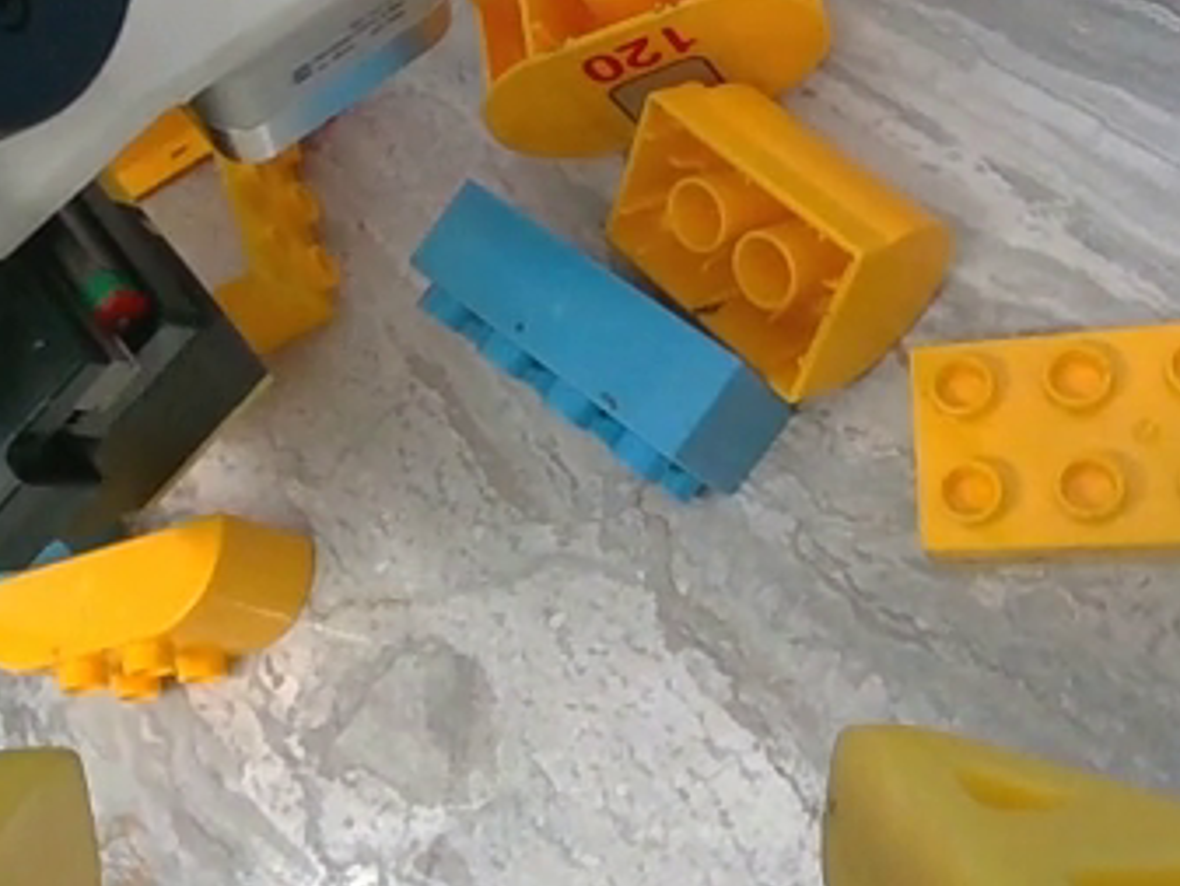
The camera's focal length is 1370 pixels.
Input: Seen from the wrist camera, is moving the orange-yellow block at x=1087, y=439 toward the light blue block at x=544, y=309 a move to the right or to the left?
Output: left
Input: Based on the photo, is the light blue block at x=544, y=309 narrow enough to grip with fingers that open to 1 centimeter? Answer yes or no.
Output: No.
